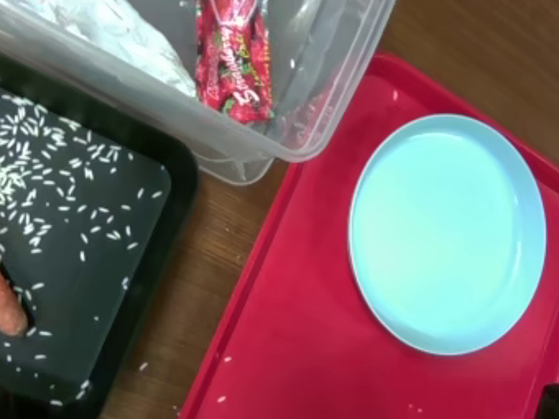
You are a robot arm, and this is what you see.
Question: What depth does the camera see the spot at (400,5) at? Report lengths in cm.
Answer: 43.2 cm.

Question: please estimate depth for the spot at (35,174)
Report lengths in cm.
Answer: 32.6 cm.

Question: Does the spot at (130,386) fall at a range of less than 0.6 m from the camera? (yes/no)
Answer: Yes.

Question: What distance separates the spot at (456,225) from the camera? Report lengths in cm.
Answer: 43.4 cm.

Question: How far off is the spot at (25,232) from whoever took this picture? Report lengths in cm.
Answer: 32.2 cm.

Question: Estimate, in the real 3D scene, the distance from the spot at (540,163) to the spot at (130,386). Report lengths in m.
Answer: 0.374 m.

